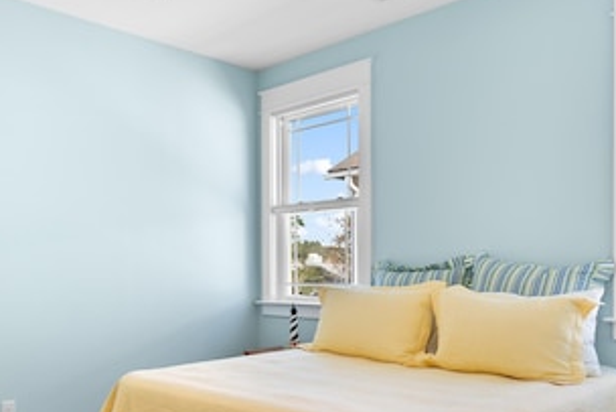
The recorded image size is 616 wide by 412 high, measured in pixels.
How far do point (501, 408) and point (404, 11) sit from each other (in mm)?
2483

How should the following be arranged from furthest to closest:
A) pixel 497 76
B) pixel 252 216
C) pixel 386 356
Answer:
pixel 252 216 → pixel 497 76 → pixel 386 356

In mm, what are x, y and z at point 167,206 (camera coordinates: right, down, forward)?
(-934, 0, 3922)

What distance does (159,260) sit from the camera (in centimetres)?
382

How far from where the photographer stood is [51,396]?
311cm

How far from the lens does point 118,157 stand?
3.65m

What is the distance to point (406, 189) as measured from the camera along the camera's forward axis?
12.5 feet

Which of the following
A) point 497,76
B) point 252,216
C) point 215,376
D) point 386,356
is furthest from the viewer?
point 252,216

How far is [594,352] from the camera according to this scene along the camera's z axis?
2.94 m

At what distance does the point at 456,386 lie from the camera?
2.40 m

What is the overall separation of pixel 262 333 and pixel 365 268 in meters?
1.07

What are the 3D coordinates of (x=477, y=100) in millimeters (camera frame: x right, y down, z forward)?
(853, -533, 3609)

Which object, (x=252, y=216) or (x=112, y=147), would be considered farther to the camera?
(x=252, y=216)

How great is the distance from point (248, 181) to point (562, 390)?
271cm

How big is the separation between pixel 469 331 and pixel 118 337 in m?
1.99

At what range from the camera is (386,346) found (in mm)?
2959

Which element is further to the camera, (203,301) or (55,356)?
(203,301)

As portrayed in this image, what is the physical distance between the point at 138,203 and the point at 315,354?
1.48 meters

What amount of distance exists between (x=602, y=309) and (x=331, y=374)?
1333 mm

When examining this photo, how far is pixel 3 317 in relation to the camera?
116 inches

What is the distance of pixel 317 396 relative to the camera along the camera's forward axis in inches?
81.5

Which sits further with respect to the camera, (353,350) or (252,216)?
(252,216)

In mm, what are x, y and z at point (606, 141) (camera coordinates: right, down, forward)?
(1309, -263, 3184)
